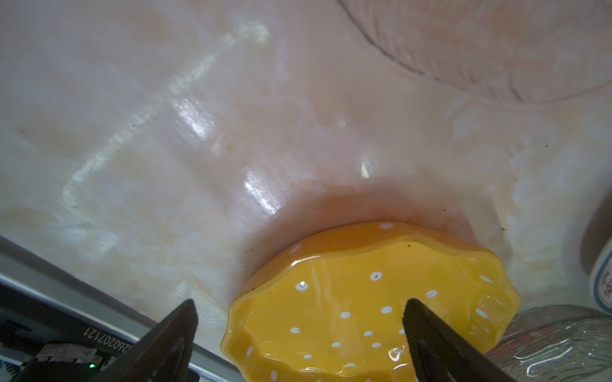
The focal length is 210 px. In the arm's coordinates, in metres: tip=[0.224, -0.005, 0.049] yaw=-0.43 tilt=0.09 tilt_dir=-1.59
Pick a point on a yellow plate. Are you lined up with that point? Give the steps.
Yellow plate: at (370, 298)
Where the gripper would land: (296, 237)
Error right in the picture: about 0.050 m
Error up in the picture: about -0.047 m
Picture right, in the arm's axes = (cos(yaw), sin(yaw)) = (cos(-0.43), sin(-0.43)) = (0.909, -0.417)
Picture up, in the arm's axes = (-sin(yaw), cos(yaw)) = (0.417, 0.909)
Move = error right * picture right + error up * picture up = 0.050 * (0.909, -0.417) + (-0.047) * (0.417, 0.909) = (0.026, -0.064) m
Target = tip + move = (0.224, -0.005) + (0.026, -0.064) = (0.250, -0.069) m
Distance to move = sqrt(0.026^2 + (-0.064)^2) = 0.069 m
Lined up (within 0.02 m)? 0.069 >= 0.02, so no
